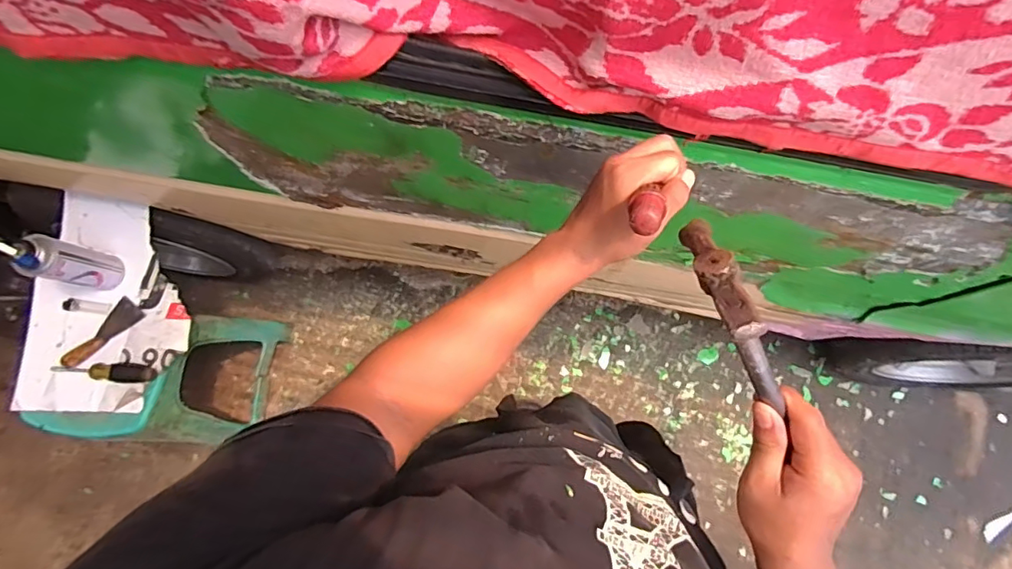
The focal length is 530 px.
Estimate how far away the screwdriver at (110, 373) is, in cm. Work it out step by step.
Edges: (51, 370), (156, 370)
Real span across the view ~ 18.7 cm
Apparent span = 156 - 51 = 105 px
Distance = focal length * real span / apparent span = 530 * 18.7 / 105 = 94.4 cm
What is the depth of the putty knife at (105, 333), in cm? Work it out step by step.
Edges: (66, 368), (134, 303)
Real span across the view ~ 17.0 cm
Apparent span = sqrt((134 - 66)**2 + (368 - 303)**2) = 94 px
Distance = focal length * real span / apparent span = 530 * 17.0 / 94 = 95.9 cm
